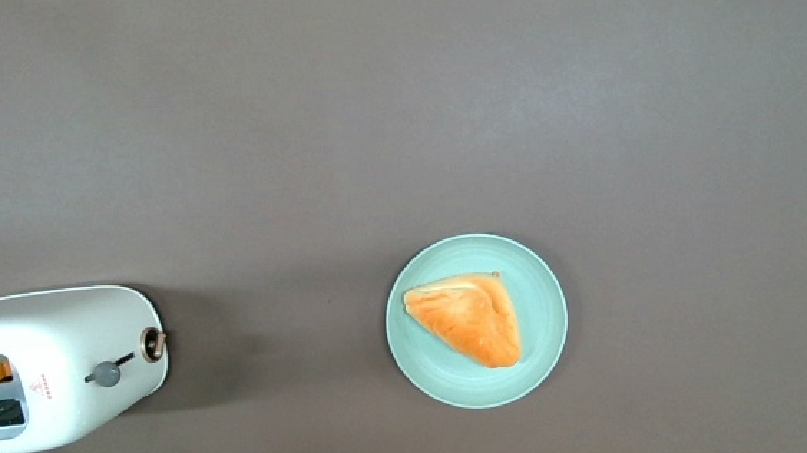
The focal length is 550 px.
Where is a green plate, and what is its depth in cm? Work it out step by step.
Position in the image: (430, 364)
Edges: (386, 321), (566, 321)
Size in pixels = 566 - 386 = 180 px
Real size: about 20.2 cm
Distance from the camera = focal length * real size / size in pixels = 550 * 20.2 / 180 = 61.7 cm
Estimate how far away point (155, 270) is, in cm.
63.4
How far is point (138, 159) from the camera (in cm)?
61.2
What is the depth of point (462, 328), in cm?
59.6
